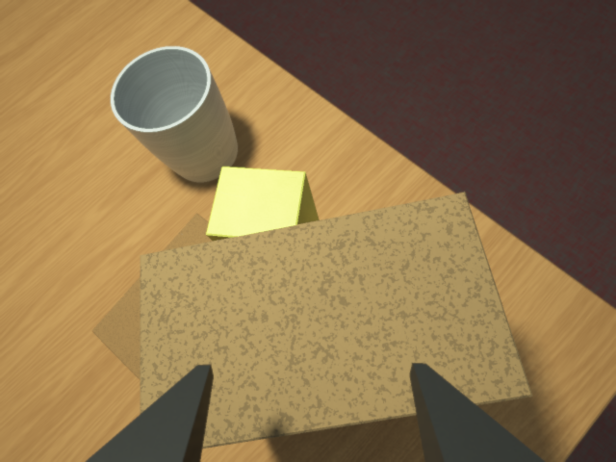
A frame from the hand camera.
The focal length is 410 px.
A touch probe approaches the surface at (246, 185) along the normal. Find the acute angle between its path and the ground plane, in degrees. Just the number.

90

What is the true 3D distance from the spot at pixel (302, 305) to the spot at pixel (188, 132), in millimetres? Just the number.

217

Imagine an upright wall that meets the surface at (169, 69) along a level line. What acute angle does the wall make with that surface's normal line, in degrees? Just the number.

89

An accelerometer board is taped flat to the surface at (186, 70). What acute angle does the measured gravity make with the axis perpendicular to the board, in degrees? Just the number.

89

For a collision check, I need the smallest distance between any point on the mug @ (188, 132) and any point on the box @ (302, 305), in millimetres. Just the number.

138

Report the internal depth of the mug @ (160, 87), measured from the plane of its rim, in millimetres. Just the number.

98

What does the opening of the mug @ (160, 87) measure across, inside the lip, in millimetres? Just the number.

80

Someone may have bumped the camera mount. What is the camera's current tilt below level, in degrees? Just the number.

68

